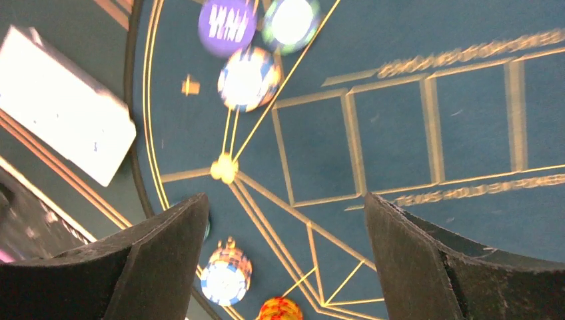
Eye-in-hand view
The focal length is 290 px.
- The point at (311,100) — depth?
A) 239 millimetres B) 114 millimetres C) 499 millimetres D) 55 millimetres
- A)
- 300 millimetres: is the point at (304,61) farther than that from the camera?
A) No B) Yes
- A)
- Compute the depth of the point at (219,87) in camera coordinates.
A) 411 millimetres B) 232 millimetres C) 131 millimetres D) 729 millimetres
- B)
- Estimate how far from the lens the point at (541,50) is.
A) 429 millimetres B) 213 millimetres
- B)
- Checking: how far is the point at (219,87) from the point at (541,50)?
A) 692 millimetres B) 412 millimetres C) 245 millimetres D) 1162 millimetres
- C)
